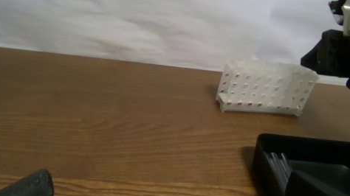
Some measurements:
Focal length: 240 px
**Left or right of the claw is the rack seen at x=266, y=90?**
right

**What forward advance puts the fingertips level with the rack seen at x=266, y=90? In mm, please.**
366

